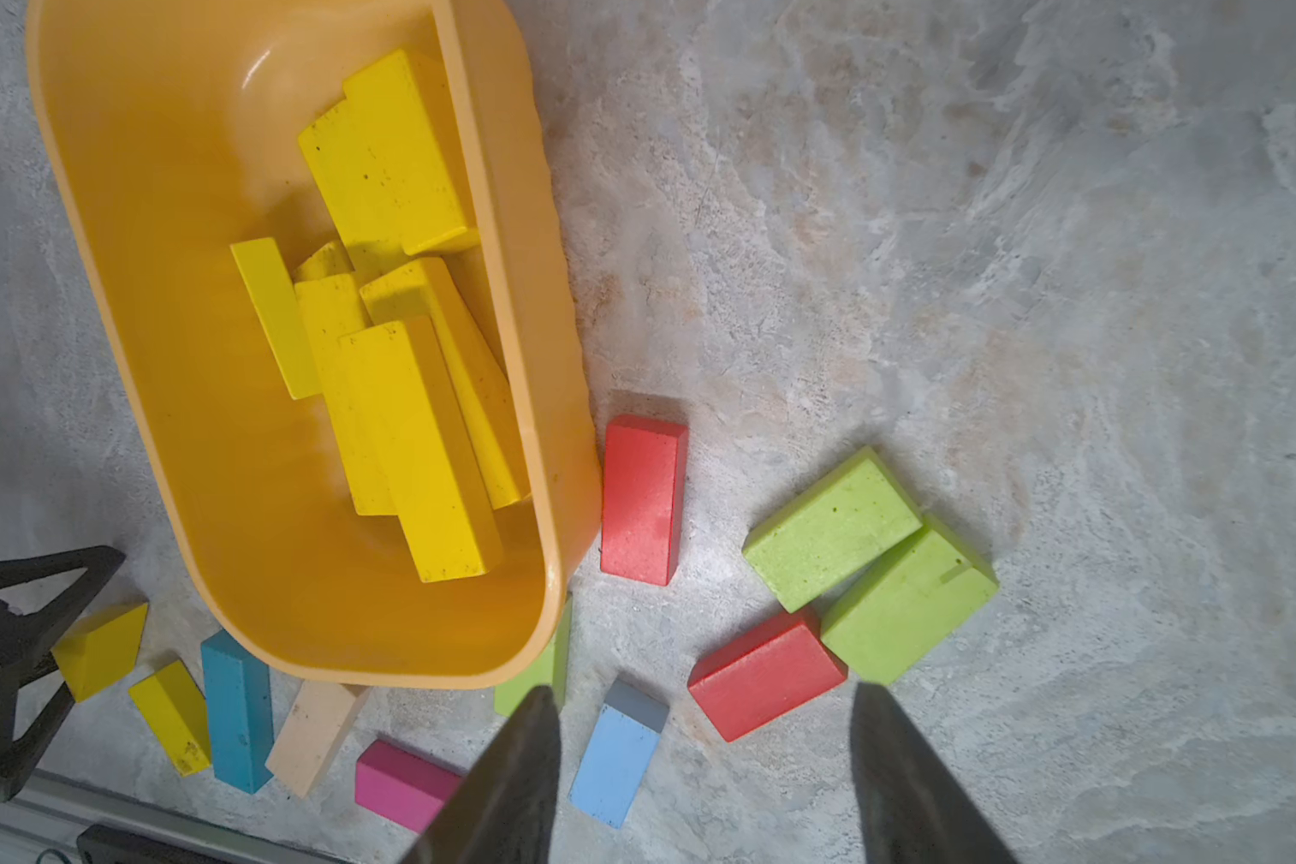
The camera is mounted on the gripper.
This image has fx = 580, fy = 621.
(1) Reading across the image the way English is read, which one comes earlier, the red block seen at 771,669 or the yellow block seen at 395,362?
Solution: the yellow block
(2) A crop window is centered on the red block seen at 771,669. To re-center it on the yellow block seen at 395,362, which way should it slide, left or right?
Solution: left
